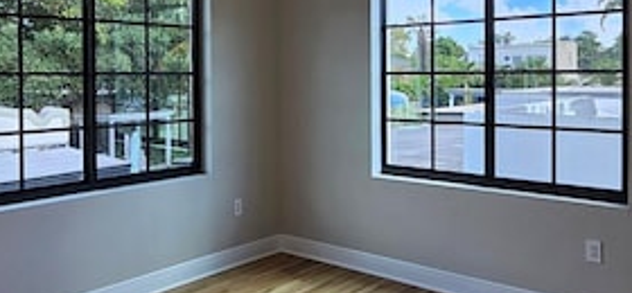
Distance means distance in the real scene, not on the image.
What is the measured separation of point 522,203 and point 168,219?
217 cm

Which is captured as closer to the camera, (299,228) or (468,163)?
(468,163)

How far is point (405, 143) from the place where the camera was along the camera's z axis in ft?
13.8

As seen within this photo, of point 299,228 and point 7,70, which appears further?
point 299,228

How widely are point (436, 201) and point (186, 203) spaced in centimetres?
163

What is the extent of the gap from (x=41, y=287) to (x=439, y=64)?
8.75ft

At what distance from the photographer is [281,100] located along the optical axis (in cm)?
471

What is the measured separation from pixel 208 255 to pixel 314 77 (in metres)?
1.44

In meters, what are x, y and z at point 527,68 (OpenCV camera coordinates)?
(1.21, -0.46, 3.56)

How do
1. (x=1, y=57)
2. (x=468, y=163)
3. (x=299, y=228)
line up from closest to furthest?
(x=1, y=57), (x=468, y=163), (x=299, y=228)

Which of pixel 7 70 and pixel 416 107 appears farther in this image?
pixel 416 107

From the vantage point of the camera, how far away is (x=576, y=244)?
3394 mm

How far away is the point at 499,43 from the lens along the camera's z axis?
3.66 metres

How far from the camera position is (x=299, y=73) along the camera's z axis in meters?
4.57

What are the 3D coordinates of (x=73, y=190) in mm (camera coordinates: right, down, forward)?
(-1397, 242, 3615)

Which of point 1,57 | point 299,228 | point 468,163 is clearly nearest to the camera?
point 1,57

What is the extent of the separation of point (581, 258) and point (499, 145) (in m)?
0.76

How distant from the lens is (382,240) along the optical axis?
4250 mm

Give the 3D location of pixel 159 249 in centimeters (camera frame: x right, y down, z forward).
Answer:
(-99, 63, 401)

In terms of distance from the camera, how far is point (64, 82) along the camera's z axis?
3.52 meters

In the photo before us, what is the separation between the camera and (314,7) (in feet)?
14.5

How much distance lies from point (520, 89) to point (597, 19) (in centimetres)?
57

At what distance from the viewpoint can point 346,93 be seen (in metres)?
4.31
